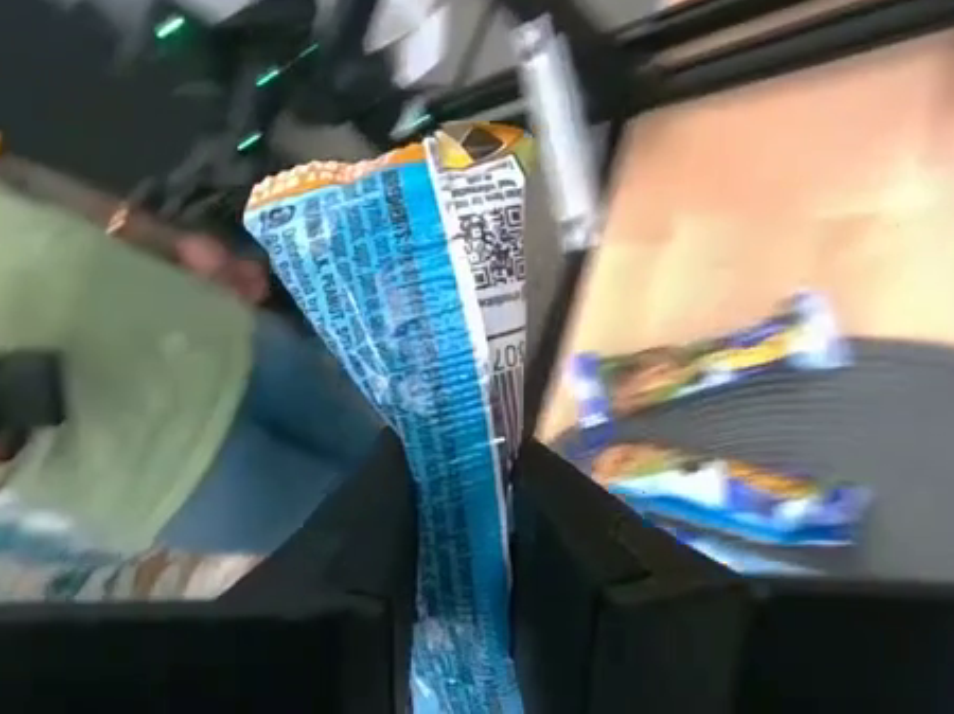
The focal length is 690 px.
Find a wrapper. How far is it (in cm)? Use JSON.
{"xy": [768, 505], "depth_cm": 29.2}
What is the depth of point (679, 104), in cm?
47.6
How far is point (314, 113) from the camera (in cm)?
63.7
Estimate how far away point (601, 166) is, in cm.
50.4
